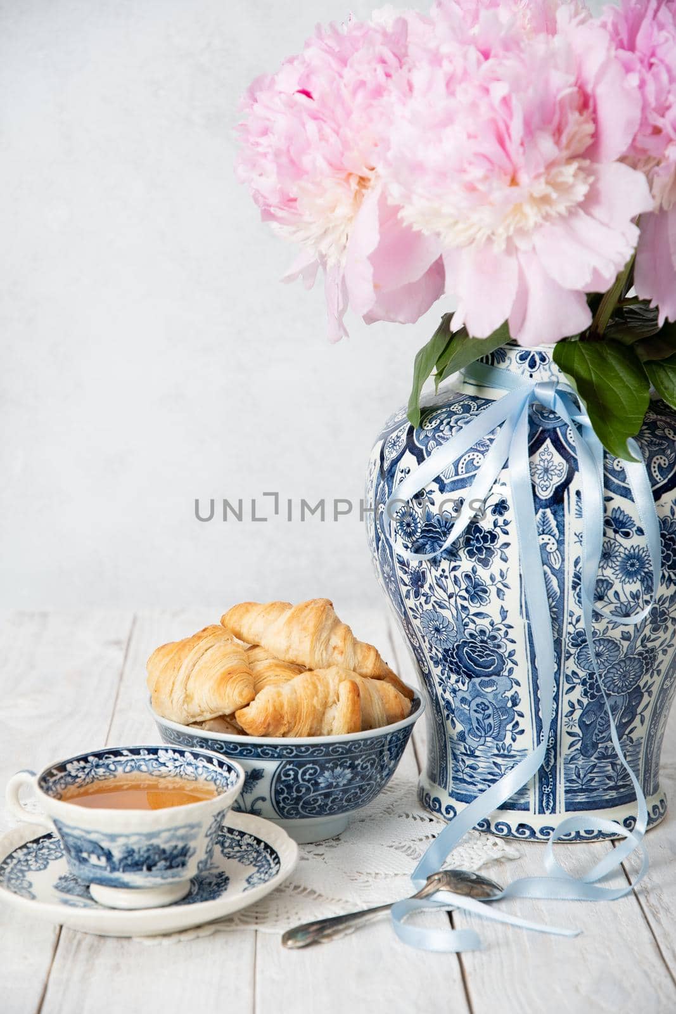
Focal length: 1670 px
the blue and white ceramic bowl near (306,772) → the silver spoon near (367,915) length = 8.7 centimetres
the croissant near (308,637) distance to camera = 91.1 centimetres
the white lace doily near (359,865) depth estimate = 87.3 centimetres
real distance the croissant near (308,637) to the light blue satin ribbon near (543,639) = 13.2 centimetres
